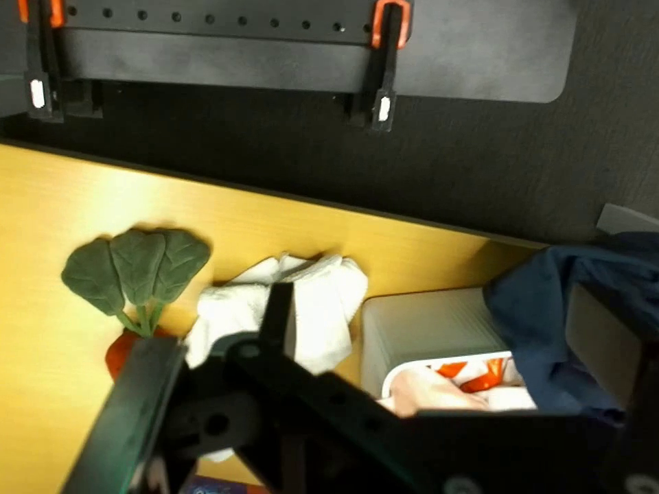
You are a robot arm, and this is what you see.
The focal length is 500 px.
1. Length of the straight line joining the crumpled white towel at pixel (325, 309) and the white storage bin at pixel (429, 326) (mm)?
116 mm
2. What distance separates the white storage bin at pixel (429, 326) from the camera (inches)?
20.9 in
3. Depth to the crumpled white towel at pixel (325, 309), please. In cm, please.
56.5 cm
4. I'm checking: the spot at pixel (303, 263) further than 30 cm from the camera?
yes
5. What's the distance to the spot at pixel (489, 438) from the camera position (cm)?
8.9 cm
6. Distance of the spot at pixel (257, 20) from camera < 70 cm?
yes
